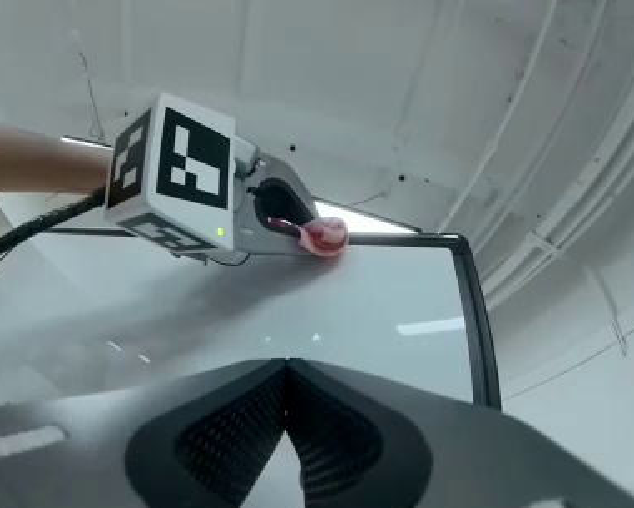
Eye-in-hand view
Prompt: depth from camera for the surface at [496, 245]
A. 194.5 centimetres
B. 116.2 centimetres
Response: A

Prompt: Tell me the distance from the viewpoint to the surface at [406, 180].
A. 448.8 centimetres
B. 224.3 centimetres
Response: B

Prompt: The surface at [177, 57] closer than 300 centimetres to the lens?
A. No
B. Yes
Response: B

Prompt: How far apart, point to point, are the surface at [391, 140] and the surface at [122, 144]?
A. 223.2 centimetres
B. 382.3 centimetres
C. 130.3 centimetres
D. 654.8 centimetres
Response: A

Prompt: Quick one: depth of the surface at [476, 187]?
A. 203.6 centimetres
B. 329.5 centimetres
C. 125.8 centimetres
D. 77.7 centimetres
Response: A

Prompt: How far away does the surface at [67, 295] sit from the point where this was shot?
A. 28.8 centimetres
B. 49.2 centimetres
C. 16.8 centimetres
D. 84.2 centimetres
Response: A

